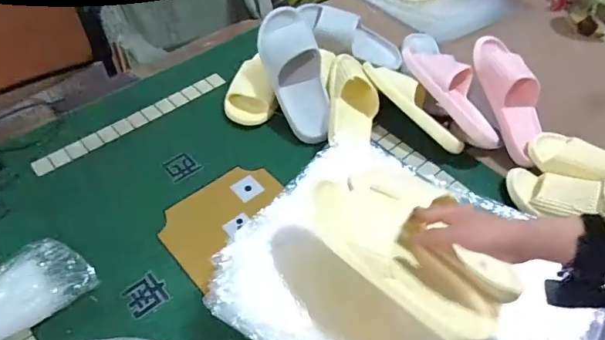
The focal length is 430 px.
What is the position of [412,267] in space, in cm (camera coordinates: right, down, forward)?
(13.3, 11.7, 52.3)

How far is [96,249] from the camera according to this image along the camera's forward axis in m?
0.648

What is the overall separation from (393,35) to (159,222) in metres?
0.836

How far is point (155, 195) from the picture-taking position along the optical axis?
732 mm

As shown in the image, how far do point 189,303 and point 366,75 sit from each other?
0.508m

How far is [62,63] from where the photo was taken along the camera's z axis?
114.8cm

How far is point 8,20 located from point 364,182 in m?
0.987

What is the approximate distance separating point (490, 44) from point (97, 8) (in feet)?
3.237

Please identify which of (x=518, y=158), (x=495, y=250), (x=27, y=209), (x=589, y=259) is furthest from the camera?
(x=518, y=158)

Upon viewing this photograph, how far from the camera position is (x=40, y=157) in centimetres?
76.0

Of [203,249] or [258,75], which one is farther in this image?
[258,75]

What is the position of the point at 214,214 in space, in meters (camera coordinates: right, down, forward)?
(-0.143, 0.073, 0.703)

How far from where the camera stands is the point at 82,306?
59.0 centimetres

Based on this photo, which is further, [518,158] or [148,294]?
[518,158]

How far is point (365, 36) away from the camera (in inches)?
38.21

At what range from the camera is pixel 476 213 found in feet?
1.631

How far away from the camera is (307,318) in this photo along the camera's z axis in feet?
1.771

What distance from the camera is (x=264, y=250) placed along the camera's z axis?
22.59 inches

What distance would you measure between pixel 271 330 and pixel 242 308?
0.045 metres

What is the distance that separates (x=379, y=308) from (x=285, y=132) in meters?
0.390

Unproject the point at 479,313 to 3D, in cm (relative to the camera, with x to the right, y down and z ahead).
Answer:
(20.2, 16.4, 49.4)

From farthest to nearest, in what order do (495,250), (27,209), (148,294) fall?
(27,209)
(148,294)
(495,250)

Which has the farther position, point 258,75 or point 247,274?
point 258,75
